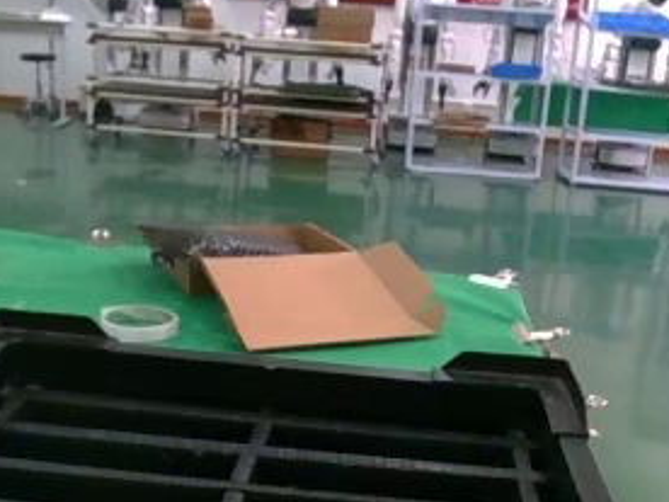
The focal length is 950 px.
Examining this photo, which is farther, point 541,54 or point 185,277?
point 541,54

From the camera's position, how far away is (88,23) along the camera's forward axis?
23.694 feet

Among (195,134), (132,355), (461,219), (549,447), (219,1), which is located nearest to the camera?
(549,447)

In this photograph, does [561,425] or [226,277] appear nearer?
[561,425]

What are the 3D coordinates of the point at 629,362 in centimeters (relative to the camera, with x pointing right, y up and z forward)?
(107.5, -41.0, 348.5)

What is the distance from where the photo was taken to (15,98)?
7270 mm

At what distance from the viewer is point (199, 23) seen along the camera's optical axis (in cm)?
672.0

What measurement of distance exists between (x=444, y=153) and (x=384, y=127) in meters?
0.471

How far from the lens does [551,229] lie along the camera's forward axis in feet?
17.423

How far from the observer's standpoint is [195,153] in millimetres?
6522

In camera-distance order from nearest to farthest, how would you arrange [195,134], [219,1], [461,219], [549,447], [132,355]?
[549,447]
[132,355]
[461,219]
[195,134]
[219,1]

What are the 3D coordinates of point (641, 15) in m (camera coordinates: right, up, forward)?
(2.068, 1.581, 6.594)

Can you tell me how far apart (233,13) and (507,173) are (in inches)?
97.22

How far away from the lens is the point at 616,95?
6502 mm

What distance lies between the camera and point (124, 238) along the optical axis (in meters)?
4.381

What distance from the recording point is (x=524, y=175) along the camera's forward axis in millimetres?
6523

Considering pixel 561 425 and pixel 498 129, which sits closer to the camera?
pixel 561 425

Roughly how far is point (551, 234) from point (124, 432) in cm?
492.5

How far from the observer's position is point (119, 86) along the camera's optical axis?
22.115 feet

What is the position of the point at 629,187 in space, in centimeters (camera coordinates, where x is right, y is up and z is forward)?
(198.1, 41.8, 650.9)

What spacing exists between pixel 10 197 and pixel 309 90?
231.6 cm

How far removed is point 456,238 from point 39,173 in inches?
96.33

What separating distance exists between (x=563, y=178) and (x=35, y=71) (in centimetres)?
396.9
